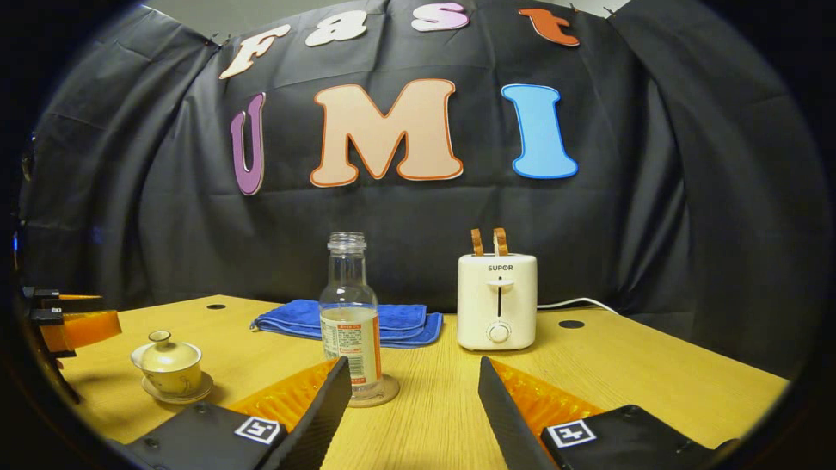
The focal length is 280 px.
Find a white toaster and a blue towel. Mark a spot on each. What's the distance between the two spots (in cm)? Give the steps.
White toaster: pixel (497, 278), depth ~ 38.0 cm
Blue towel: pixel (409, 328), depth ~ 46.6 cm
Gap in the image plane ~ 17.2 cm
Depth gap = 46.6 - 38.0 = 8.6 cm
Total distance = sqrt(gap in the image plane**2 + depth gap**2) = sqrt(17.2**2 + 8.6**2) = 19.2 cm
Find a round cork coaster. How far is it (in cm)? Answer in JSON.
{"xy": [390, 386], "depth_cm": 28.4}
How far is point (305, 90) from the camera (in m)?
0.651
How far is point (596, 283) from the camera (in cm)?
58.0
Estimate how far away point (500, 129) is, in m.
0.591
